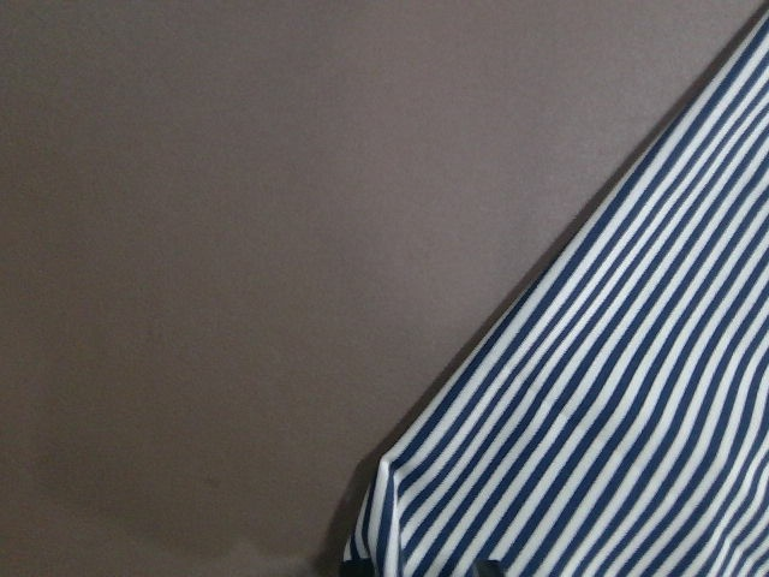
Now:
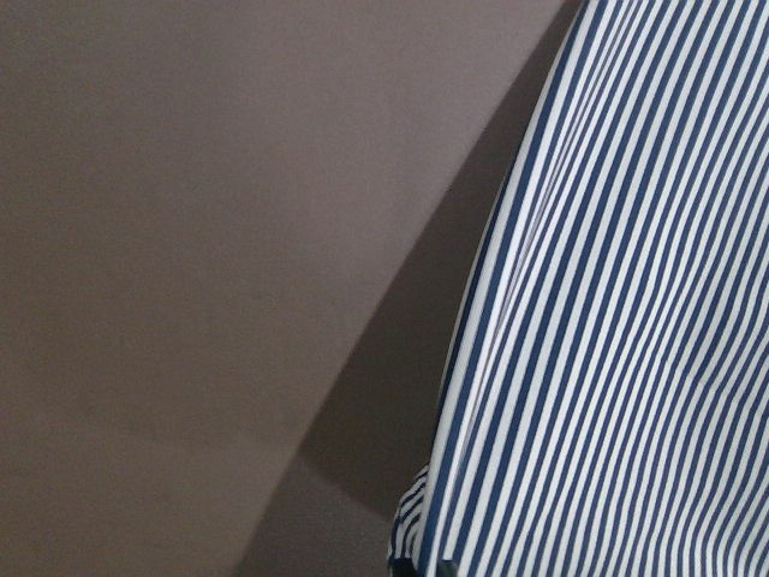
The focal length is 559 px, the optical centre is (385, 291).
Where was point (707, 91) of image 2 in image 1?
out of view
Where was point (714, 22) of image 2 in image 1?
out of view
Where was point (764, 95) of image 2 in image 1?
out of view
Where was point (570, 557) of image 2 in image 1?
out of view
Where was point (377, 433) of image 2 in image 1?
out of view
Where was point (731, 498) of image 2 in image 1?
out of view
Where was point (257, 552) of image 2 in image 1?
out of view
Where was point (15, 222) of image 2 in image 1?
out of view
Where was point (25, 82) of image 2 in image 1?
out of view
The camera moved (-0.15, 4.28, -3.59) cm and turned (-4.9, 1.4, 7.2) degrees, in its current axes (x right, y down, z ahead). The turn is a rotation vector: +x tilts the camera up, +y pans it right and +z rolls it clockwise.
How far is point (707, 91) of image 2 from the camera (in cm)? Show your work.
In image 1: out of view, so can't triangulate
Estimated depth ≈ 21.5 cm
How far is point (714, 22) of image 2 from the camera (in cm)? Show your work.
In image 1: out of view, so can't triangulate
Estimated depth ≈ 21.5 cm
